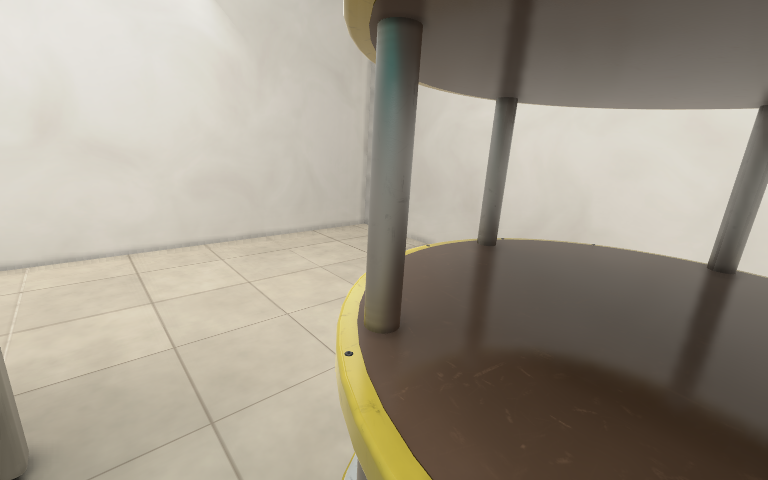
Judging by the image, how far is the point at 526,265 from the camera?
1.375 feet

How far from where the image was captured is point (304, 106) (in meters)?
2.054

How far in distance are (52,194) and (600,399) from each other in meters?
1.958

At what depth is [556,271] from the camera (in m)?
0.404

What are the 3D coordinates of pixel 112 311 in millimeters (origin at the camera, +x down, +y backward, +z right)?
(236, -1110, -895)

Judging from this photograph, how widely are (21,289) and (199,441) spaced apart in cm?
112.7

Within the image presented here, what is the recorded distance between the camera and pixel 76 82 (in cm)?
137.7

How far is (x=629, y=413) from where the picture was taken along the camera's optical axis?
7.21 inches

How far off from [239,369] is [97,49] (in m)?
1.484

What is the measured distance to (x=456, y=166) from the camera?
6.256 ft

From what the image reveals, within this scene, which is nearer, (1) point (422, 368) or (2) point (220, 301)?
(1) point (422, 368)

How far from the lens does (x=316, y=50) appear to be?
6.632ft

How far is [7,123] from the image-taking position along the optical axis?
1280 millimetres

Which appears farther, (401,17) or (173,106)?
(173,106)

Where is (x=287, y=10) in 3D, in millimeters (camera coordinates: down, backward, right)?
(-1266, -1858, -532)

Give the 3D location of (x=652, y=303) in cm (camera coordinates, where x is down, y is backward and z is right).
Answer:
(6.2, -32.8, 26.2)

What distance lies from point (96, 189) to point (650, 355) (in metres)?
1.957

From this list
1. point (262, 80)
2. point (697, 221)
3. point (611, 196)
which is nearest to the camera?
point (697, 221)

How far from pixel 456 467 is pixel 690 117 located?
1545 mm

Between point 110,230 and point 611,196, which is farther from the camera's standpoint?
point 110,230

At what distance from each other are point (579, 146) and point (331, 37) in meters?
1.563

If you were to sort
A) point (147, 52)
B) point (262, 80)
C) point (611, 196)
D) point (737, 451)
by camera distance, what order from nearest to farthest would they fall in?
point (737, 451), point (611, 196), point (147, 52), point (262, 80)

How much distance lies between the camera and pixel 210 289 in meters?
1.314
